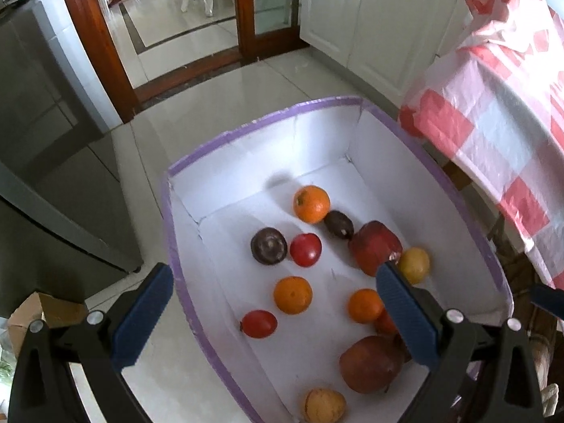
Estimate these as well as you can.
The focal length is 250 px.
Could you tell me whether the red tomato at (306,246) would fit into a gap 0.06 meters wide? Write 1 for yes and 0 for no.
1
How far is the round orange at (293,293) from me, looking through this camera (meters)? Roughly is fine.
Approximately 0.24 meters
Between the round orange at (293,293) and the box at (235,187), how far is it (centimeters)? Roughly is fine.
Approximately 14 centimeters
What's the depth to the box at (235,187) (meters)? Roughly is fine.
Approximately 0.29 meters
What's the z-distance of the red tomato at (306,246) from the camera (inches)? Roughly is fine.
Approximately 10 inches
